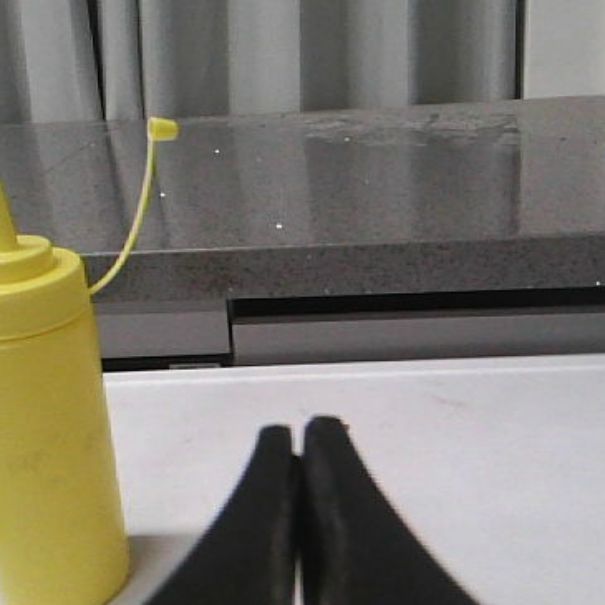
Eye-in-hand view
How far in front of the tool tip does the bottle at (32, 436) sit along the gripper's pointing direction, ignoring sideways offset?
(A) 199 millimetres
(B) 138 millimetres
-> A
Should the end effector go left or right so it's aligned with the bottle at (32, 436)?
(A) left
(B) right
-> A
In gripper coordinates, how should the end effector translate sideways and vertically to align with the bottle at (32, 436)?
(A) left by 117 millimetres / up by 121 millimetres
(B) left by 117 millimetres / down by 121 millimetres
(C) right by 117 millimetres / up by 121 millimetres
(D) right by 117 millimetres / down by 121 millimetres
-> B
